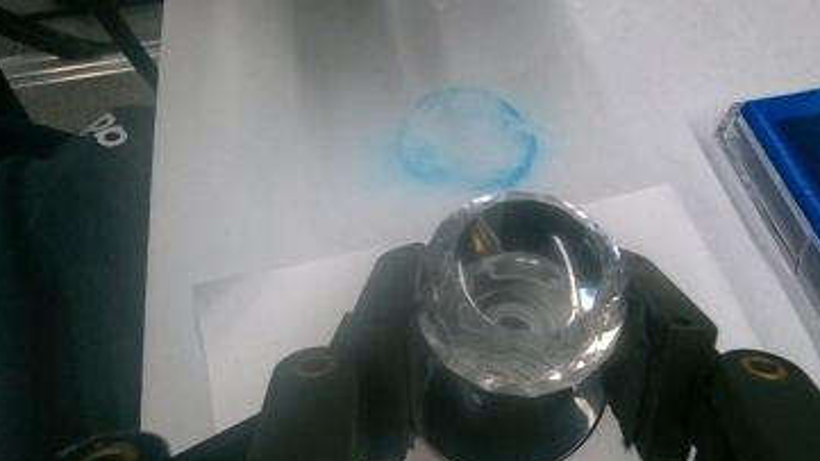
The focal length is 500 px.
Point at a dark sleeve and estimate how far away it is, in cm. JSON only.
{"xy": [67, 180], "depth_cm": 20.3}
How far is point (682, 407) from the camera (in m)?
0.077
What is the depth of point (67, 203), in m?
0.197
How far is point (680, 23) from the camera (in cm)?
19.6
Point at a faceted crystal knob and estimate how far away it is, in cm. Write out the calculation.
Location: (498, 275)
Endpoints: (418, 288), (622, 301)
Size in the image = √((622 − 418)² + (301 − 288)²) = 204 px
Real size ≈ 3.3 cm
Depth = focal length × real size ÷ size in the image = 500 × 3.3 ÷ 204 = 8.1 cm
